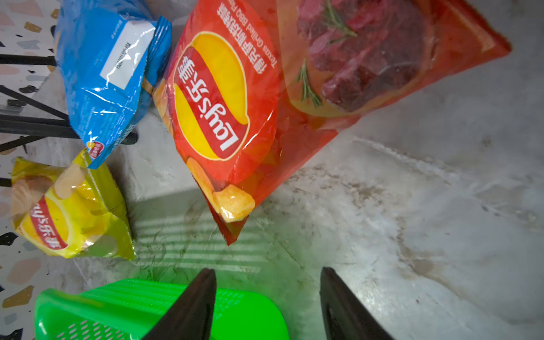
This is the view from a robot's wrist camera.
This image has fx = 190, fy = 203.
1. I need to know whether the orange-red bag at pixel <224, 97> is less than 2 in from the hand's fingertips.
no
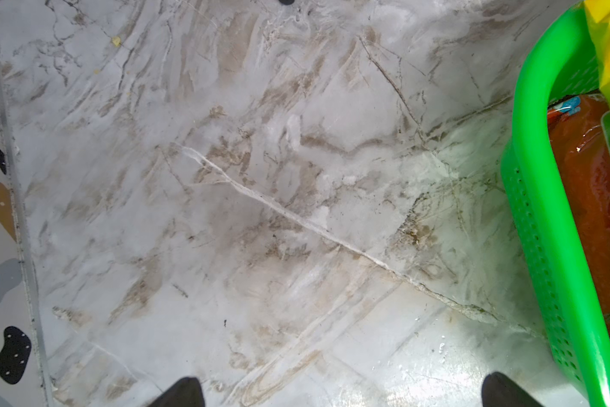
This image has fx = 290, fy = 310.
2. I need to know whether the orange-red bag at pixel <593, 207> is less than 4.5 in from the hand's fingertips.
no
